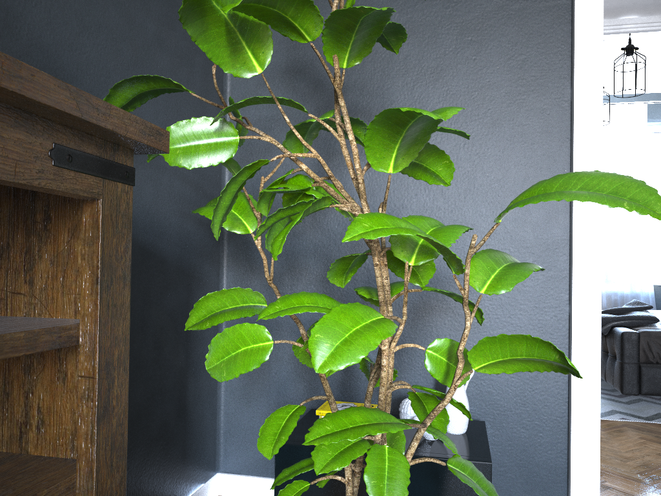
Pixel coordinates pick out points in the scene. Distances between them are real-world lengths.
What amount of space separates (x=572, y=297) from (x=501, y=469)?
2.27 ft

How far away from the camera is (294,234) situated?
2.33 meters

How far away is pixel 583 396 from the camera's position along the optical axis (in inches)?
80.4

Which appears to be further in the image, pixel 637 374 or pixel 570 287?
pixel 637 374

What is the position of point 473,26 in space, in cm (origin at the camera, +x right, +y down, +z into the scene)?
(55, -88, 219)

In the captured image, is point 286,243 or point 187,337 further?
point 286,243

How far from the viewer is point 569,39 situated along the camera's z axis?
6.93 feet

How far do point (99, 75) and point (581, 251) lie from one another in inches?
66.0

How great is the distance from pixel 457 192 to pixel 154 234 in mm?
1122

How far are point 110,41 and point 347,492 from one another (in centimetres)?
134

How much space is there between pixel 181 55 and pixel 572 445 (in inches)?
77.4

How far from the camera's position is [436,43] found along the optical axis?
222 centimetres

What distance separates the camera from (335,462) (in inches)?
40.4

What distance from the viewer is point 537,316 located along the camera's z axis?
212 cm

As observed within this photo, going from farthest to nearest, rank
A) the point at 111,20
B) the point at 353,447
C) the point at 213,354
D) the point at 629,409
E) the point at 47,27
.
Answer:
the point at 629,409, the point at 111,20, the point at 47,27, the point at 213,354, the point at 353,447

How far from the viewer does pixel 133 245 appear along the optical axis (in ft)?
5.70

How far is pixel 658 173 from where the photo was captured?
21.6 feet

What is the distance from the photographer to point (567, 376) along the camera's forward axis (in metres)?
2.09

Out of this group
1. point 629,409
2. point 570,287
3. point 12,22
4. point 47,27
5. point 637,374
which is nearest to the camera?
point 12,22

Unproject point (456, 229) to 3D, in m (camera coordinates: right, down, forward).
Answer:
(0.26, -0.06, 1.17)

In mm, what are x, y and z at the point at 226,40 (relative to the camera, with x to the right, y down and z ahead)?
(-196, -408, 1077)

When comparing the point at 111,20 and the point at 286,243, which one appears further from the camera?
the point at 286,243

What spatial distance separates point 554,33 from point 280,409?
5.63 feet
